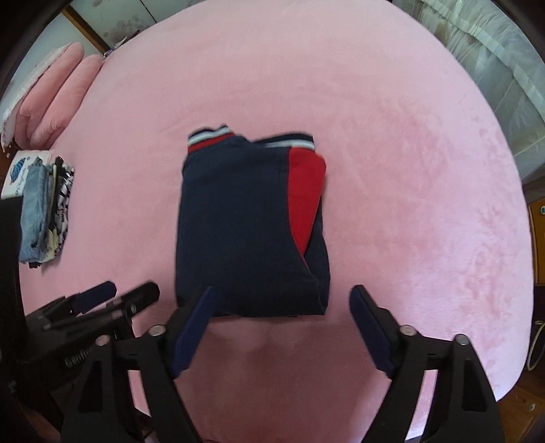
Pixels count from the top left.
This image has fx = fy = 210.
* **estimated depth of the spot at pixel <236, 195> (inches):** 9.4
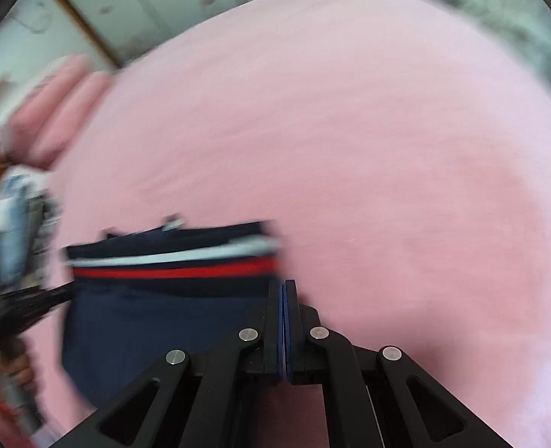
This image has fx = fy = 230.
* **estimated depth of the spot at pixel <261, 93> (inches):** 10.6
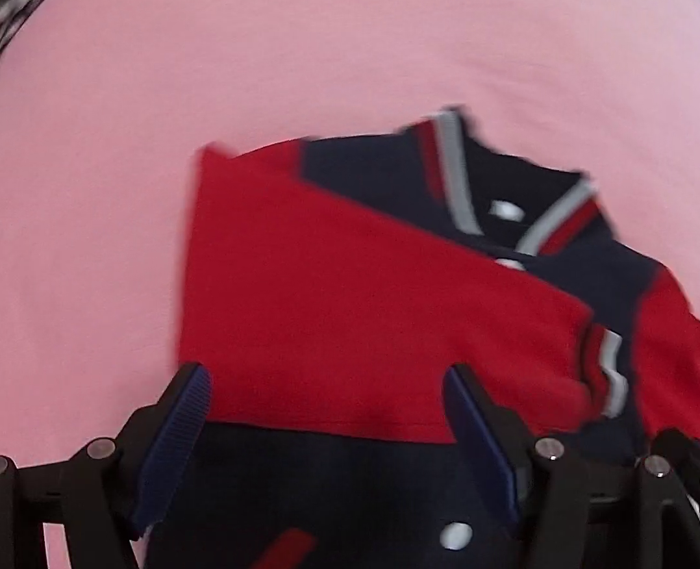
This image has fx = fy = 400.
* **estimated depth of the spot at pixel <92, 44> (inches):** 11.3
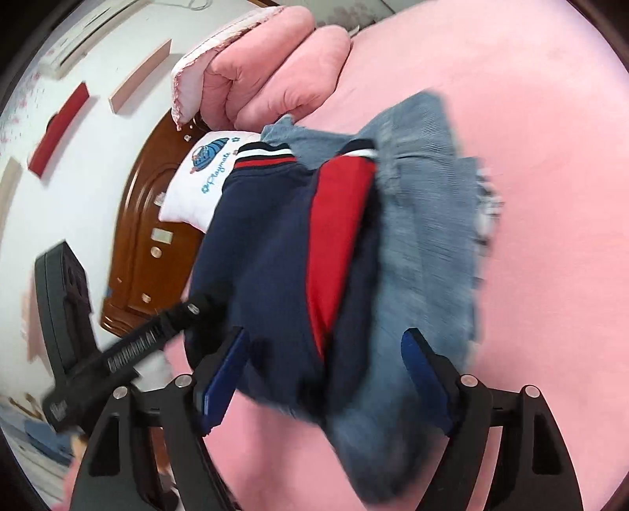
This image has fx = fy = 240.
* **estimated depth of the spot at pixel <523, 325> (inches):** 5.8
